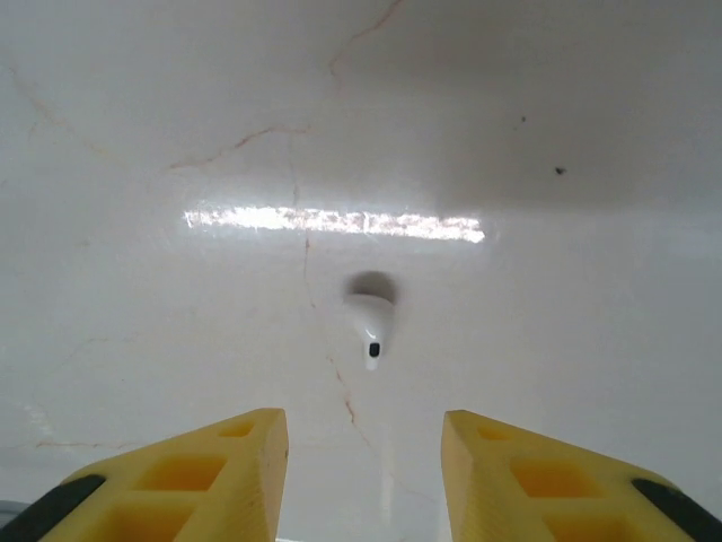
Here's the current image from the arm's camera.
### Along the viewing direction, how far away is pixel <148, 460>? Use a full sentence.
The distance between the camera and pixel <148, 460> comes out to 0.068m.

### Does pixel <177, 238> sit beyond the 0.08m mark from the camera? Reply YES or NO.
YES

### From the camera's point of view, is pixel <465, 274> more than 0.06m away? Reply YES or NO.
YES

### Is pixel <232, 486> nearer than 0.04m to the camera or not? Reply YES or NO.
NO

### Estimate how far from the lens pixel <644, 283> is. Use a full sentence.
The depth of pixel <644, 283> is 0.126m.

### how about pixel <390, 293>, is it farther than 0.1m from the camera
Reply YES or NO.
YES

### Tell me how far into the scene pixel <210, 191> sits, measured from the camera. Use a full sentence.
The camera is separated from pixel <210, 191> by 0.127m.

